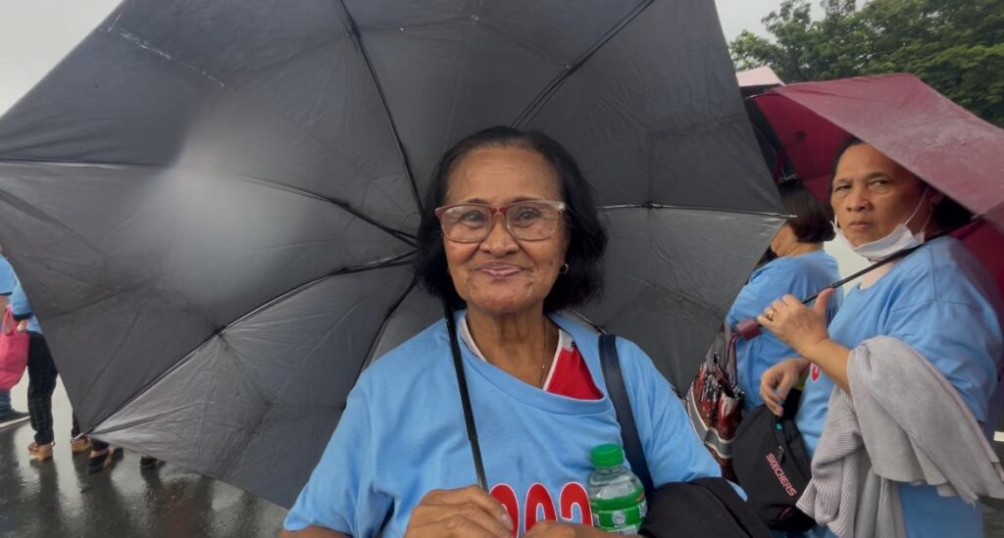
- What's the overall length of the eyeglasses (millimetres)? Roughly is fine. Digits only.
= 136
